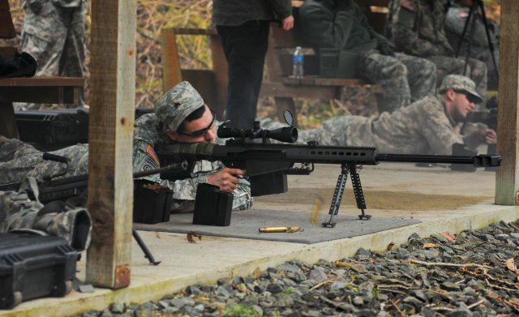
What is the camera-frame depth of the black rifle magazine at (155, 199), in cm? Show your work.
Edges: (151, 181), (151, 224)
Physical span parallel to the image plane ≈ 25.4 cm
Apparent span = 224 - 181 = 43 px
Focal length ≈ 2200 px
Depth = focal length · physical span / apparent span = 2200 · 25.4 / 43 = 1299.5 cm
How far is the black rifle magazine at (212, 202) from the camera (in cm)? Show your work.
Edges: (210, 184), (210, 225)
Physical span parallel to the image plane ≈ 24.4 cm
Apparent span = 225 - 184 = 41 px
Depth = focal length · physical span / apparent span = 2200 · 24.4 / 41 = 1309.3 cm
